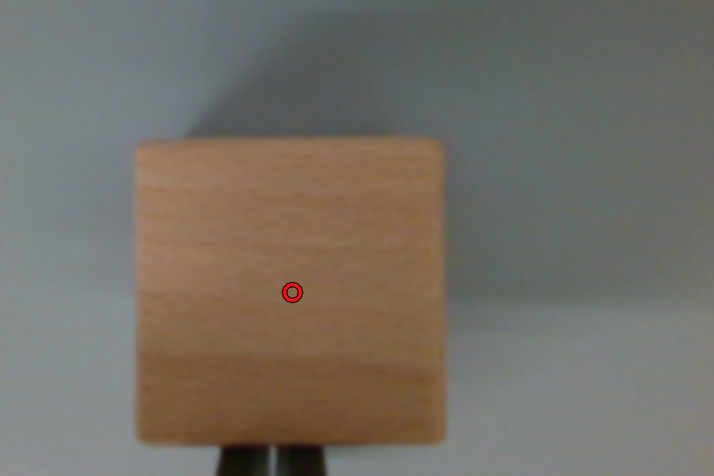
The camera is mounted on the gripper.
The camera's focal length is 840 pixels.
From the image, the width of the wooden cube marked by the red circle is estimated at 42 mm.
